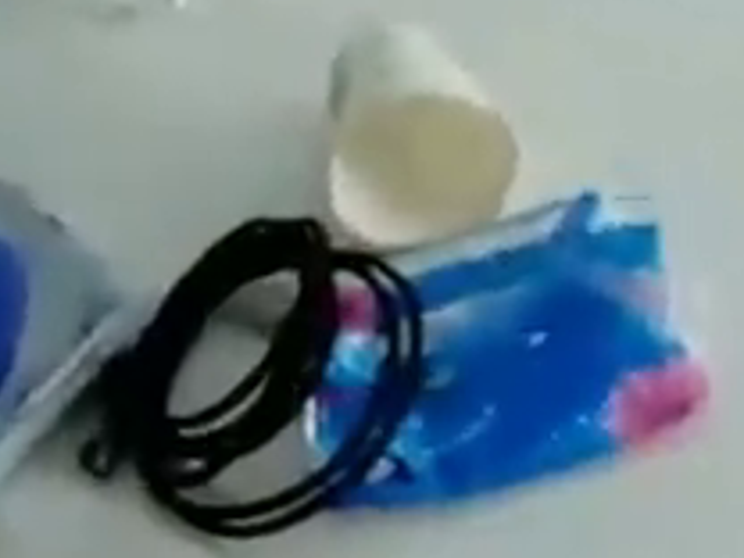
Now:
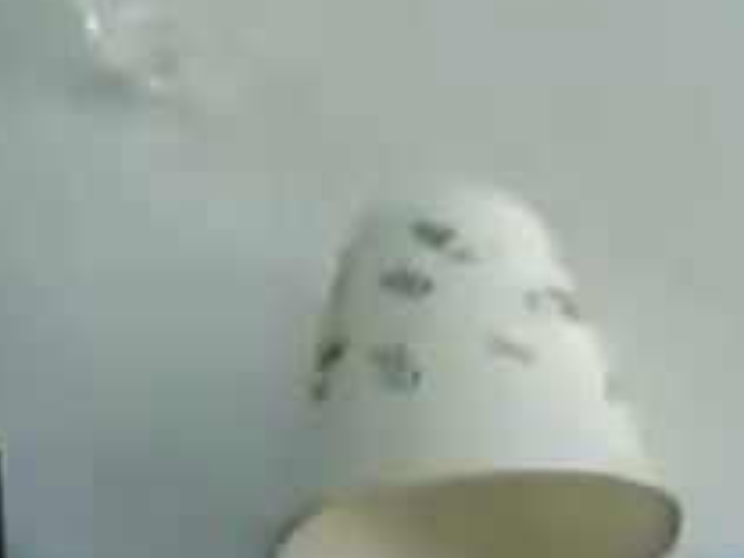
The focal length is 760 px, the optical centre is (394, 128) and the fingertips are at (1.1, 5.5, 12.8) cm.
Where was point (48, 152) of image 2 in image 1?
[87, 55]
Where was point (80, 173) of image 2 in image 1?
[118, 65]
